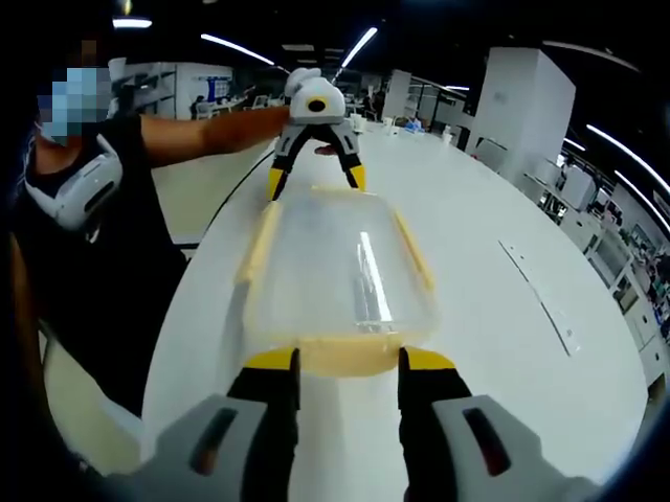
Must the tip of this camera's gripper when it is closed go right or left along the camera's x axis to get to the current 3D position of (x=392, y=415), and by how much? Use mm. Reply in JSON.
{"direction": "right", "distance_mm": 29}

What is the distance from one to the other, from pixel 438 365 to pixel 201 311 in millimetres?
238

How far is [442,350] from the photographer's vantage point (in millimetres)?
209

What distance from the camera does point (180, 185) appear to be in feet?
6.974

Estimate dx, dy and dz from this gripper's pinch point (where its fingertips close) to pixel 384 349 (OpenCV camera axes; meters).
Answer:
(0.011, 0.001, -0.007)

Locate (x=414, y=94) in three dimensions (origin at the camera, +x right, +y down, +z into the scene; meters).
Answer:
(2.099, -4.954, 5.306)

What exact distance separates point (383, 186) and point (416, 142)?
85.6 cm

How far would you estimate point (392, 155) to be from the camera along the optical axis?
776 millimetres

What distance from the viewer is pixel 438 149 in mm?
1135

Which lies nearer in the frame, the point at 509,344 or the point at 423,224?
the point at 509,344

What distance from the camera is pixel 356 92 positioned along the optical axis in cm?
536.7

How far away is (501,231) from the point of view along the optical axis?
1.477 feet

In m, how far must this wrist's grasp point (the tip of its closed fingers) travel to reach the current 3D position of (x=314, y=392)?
0.086

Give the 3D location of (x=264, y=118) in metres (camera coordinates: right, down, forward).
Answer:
(-0.159, -0.263, 0.348)

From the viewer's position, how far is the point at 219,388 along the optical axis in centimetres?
14.8

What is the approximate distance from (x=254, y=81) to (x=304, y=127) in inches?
265.82

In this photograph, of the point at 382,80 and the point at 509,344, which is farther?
the point at 382,80

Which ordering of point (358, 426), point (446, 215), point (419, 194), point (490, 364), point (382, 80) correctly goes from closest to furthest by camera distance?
1. point (358, 426)
2. point (490, 364)
3. point (446, 215)
4. point (419, 194)
5. point (382, 80)

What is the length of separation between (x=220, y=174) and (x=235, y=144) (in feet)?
8.581

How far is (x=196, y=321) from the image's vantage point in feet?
0.634

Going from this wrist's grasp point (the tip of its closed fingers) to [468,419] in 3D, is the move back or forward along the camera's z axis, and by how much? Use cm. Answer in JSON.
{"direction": "back", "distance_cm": 8.0}

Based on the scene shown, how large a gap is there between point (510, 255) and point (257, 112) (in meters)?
0.600

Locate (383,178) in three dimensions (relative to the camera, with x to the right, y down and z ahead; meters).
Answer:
(0.100, -0.202, 0.560)

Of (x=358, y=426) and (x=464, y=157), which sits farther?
(x=464, y=157)

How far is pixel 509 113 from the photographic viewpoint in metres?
1.821

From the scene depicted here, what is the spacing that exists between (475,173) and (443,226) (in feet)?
2.329

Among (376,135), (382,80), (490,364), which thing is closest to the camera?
(490,364)
